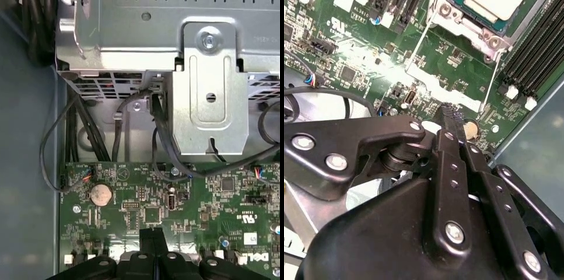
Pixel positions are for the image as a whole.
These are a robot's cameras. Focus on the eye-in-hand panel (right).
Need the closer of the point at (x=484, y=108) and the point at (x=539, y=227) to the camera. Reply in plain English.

The point at (x=539, y=227) sits closer.

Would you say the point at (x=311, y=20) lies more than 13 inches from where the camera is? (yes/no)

No.

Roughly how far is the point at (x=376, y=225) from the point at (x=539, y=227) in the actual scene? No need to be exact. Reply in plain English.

Close to 3 inches.

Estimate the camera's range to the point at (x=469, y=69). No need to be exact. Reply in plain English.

Somewhere near 8 inches.

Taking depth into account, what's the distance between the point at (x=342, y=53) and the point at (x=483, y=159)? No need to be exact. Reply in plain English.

approx 6 inches

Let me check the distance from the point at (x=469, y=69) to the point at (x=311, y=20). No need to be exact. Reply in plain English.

Roughly 5 inches.

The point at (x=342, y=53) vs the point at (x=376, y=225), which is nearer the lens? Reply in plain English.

The point at (x=376, y=225) is nearer the lens.

